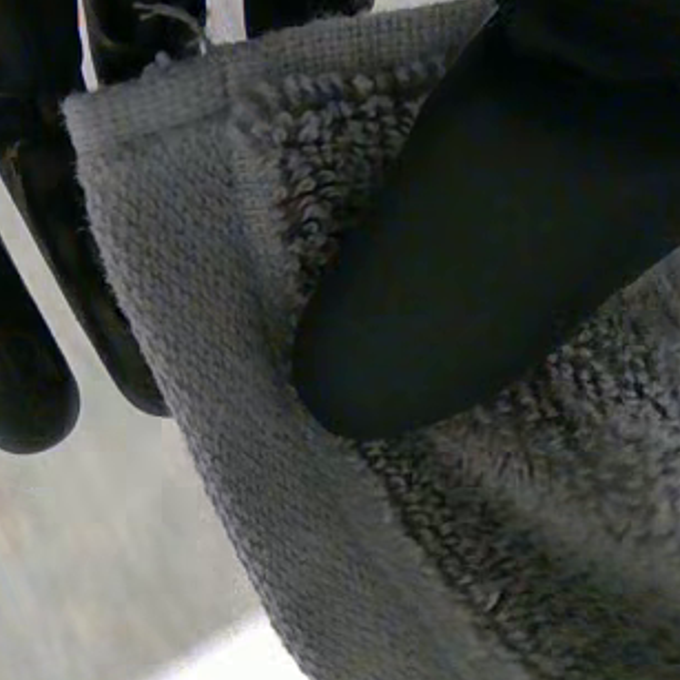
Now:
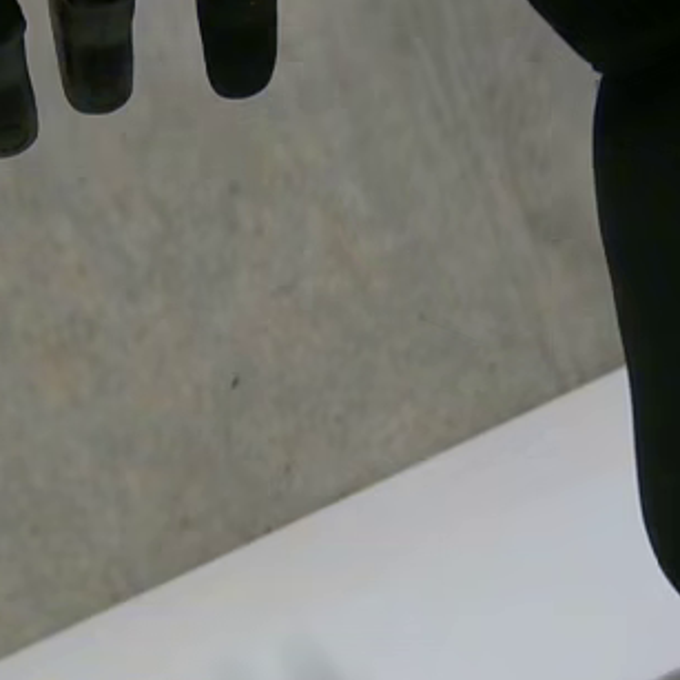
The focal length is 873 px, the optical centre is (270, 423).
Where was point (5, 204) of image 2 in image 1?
out of view
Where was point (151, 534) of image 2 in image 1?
[97, 663]
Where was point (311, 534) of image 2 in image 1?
[248, 651]
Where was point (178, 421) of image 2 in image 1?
[115, 555]
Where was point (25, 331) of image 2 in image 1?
out of view
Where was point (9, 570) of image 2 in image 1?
out of view
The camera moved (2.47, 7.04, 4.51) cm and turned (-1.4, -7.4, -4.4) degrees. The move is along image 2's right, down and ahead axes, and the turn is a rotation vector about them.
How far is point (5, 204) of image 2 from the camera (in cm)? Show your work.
Same point in image 1: out of view, so can't triangulate
Estimated depth ~ 53.0 cm
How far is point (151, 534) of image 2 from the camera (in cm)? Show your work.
Same point in image 1: (97, 663)
Lens distortion: small
Without the rotation = (97, 663) rotated by (1.4, 7.4, 4.4) degrees = (196, 627)
Disparity in y = 627 - 534 = 93 px
Pixels from centre = 627 - 423 = 204 px
Depth = (focal length * move down - pixels from centre * move ahead) / disparity = (873 * 7.04 - 204 * 4.51) / 93 = (6145.92 - 920.04) / 93 = 5225.88 / 93 = 56.2 cm
